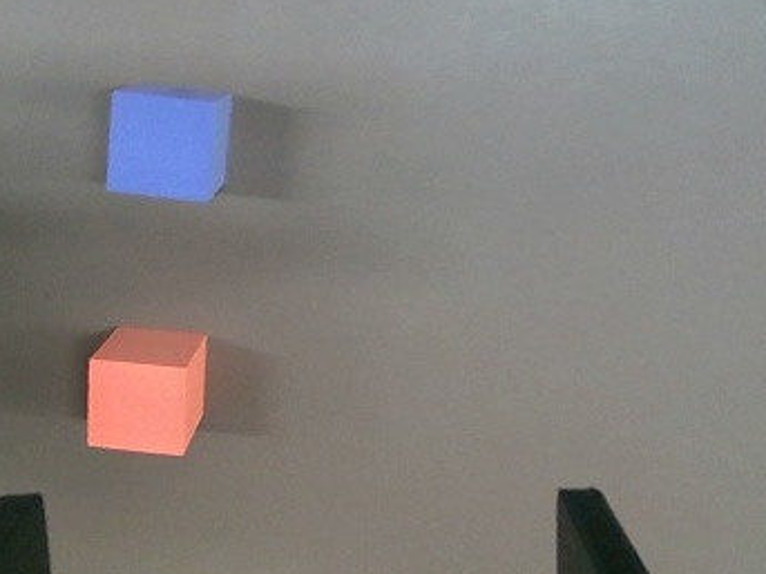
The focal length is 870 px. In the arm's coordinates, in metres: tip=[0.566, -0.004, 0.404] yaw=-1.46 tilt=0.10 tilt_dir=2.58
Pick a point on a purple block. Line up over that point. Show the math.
Purple block: at (170, 144)
Spot straight below the gripper: (376, 165)
Offset right in the image ≈ -0.117 m
Offset up in the image ≈ 0.023 m
Image right, in the arm's axes = (cos(yaw), sin(yaw)) = (cos(-1.46), sin(-1.46)) = (0.111, -0.994)
Image up, in the arm's axes = (-sin(yaw), cos(yaw)) = (0.994, 0.111)
Move = offset right × image right + offset up × image up = -0.117 × (0.111, -0.994) + 0.023 × (0.994, 0.111) = (0.010, 0.119) m
Target = tip + move = (0.566, -0.004) + (0.010, 0.119) = (0.576, 0.115) m
Distance to move = √(0.010² + 0.119²) = 0.119 m
Lined up before the move (within 0.02 m)? 0.119 ≥ 0.02, so no
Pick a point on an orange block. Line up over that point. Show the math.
Orange block: at (148, 387)
Spot straight below the gripper: (376, 165)
Offset right in the image ≈ -0.141 m
Offset up in the image ≈ -0.131 m
Image right, in the arm's axes = (cos(yaw), sin(yaw)) = (cos(-1.46), sin(-1.46)) = (0.111, -0.994)
Image up, in the arm's axes = (-sin(yaw), cos(yaw)) = (0.994, 0.111)
Move = offset right × image right + offset up × image up = -0.141 × (0.111, -0.994) + (-0.131) × (0.994, 0.111) = (-0.146, 0.126) m
Target = tip + move = (0.566, -0.004) + (-0.146, 0.126) = (0.420, 0.122) m
Distance to move = √((-0.146)² + 0.126²) = 0.193 m
Lined up before the move (within 0.02 m)? 0.193 ≥ 0.02, so no
